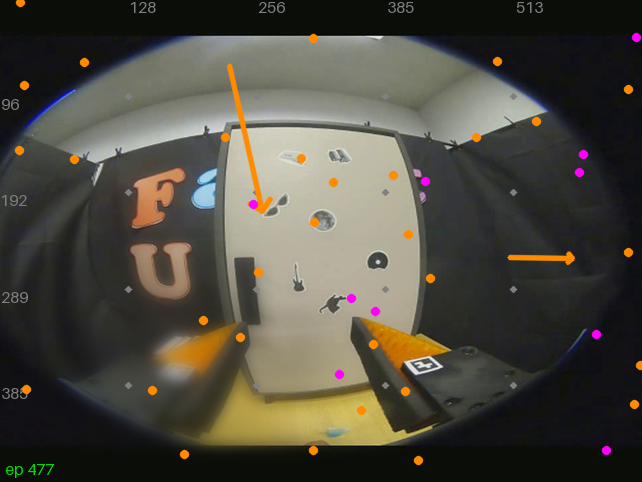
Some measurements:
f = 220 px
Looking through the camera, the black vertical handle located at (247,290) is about 13.3 inches away.
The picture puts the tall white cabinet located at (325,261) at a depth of 14.6 inches.
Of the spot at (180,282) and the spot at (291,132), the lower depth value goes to the spot at (291,132).
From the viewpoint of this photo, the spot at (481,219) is 38.9 inches away.
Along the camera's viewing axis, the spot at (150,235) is 27.7 inches out.
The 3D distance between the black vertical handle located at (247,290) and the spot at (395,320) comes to 11.6 inches.
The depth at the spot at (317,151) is 14.8 inches.
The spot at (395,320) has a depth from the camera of 15.7 inches.
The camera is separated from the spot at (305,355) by 15.1 inches.
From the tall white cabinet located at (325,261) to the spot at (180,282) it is 26.4 inches.
